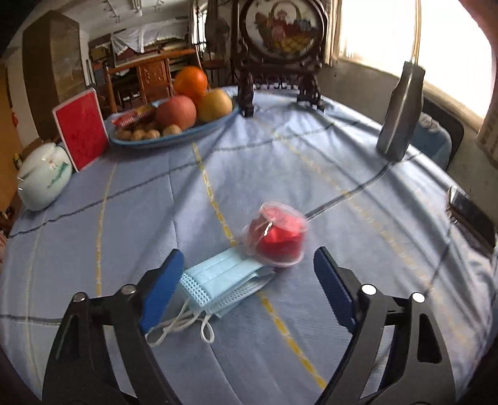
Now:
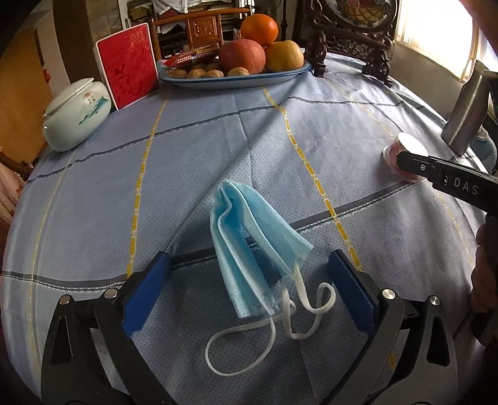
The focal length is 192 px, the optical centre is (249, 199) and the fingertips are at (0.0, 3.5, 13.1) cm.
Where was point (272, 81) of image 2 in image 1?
[200, 134]
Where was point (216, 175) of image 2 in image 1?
[152, 233]
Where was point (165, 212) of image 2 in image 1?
[118, 264]
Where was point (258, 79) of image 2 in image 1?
[187, 135]
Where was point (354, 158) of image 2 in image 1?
[264, 198]
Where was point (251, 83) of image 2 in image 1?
[181, 140]
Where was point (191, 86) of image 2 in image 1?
[134, 147]
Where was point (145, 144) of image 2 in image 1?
[100, 207]
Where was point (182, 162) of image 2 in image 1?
[128, 222]
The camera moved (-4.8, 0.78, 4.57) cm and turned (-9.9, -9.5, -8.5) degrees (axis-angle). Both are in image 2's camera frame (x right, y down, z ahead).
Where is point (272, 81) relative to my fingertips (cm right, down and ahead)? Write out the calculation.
In image 1: (200, 134)
Lens distortion: too large to triangulate
Depth ≈ 25.7 cm
Right of the camera ≈ 3.5 cm
Down from the camera ≈ -18.4 cm
From the fingertips = (right, down, depth) - fingertips = (3.5, -18.4, 25.7) - (0.0, 3.5, 13.1) = (3.5, -21.9, 12.6) cm
Between the fingers? no
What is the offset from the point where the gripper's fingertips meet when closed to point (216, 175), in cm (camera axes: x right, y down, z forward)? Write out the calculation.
In image 1: (152, 233)
Lens distortion: too large to triangulate
Depth ≈ 15.5 cm
Right of the camera = (x - centre x) · depth / focal length = (216 - 249) · 15.5 / 192 = -2.7 cm
Down from the camera = (y - centre y) · depth / focal length = (175 - 199) · 15.5 / 192 = -1.9 cm
From the fingertips = (right, down, depth) - fingertips = (-2.7, -1.9, 15.5) - (0.0, 3.5, 13.1) = (-2.7, -5.4, 2.4) cm
Between the fingers? no
